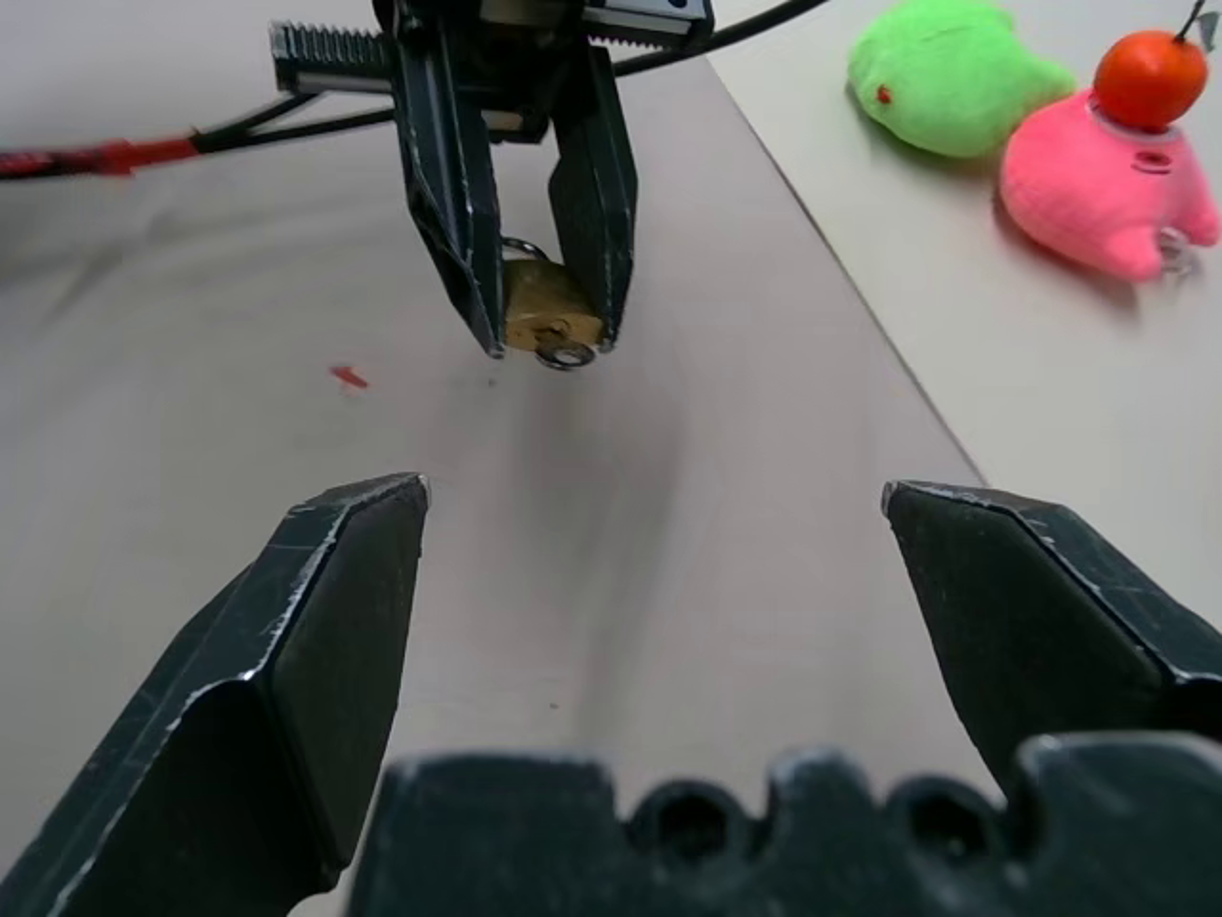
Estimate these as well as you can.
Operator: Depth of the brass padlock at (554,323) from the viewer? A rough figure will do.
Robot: The depth is 16 cm.
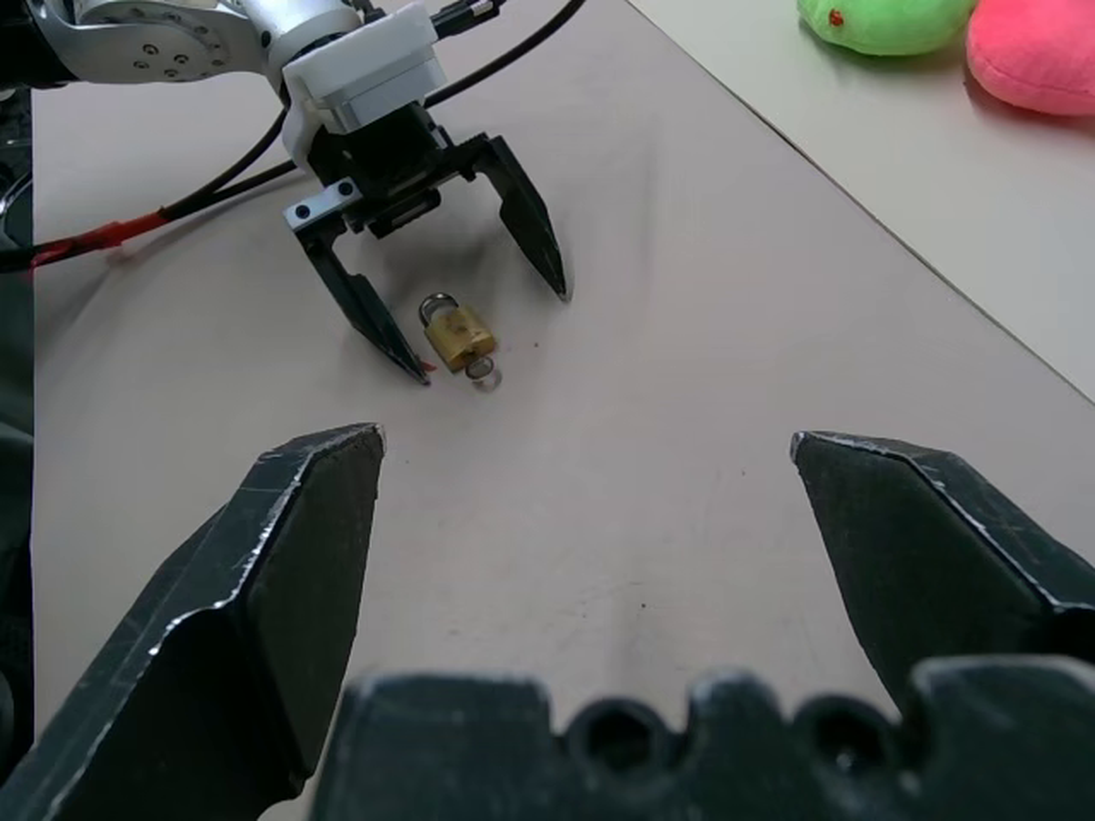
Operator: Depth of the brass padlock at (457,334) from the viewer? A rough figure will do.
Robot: The depth is 27 cm.
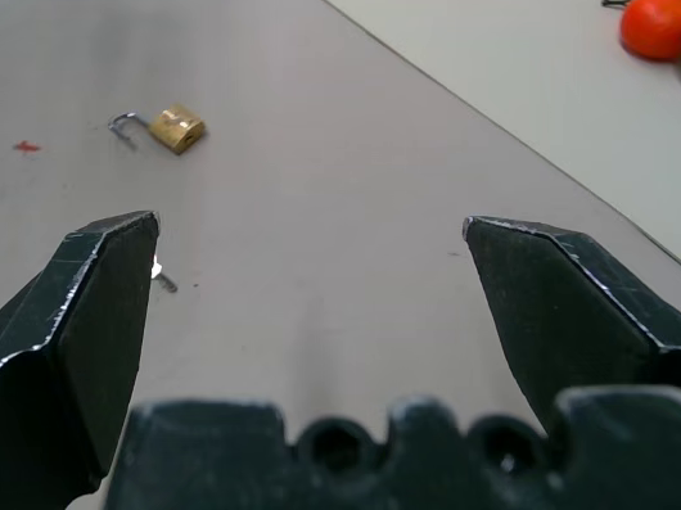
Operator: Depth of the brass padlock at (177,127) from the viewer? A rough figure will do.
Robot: The depth is 27 cm.
